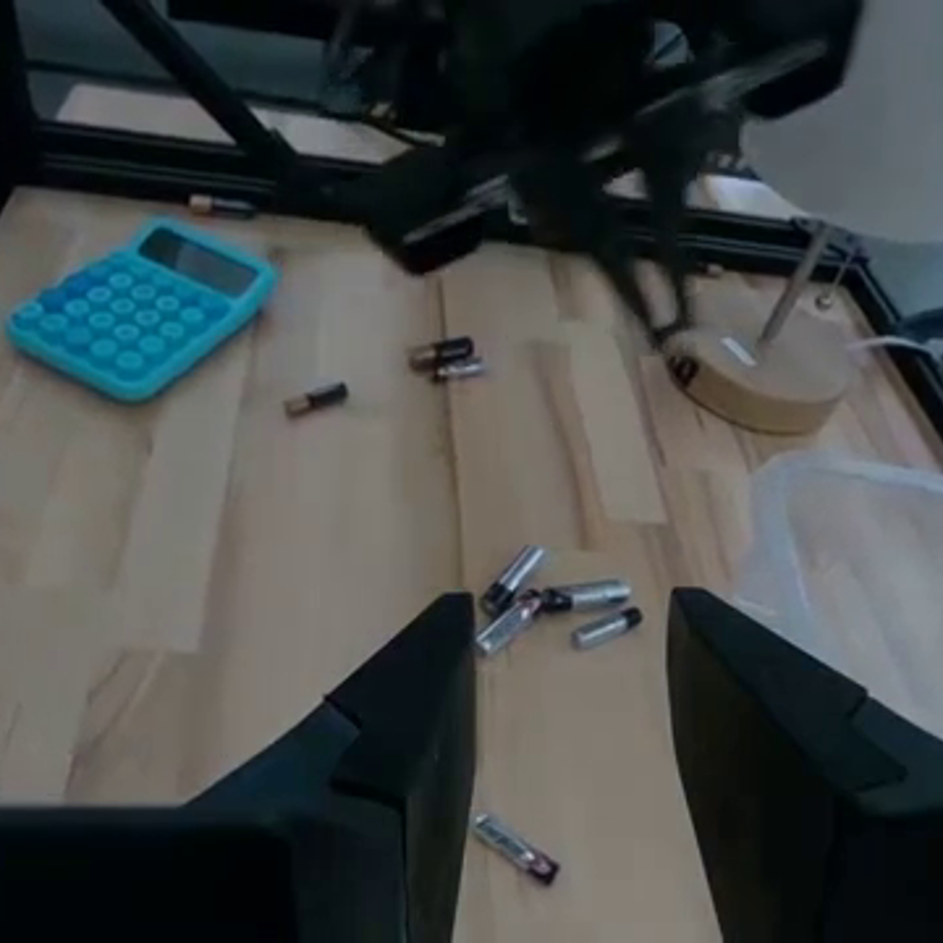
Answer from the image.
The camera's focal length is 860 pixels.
remaining fingertip advance to the black-and-copper Duracell battery seen at column 499, row 598? I need it in millimetres.
Still 320 millimetres.

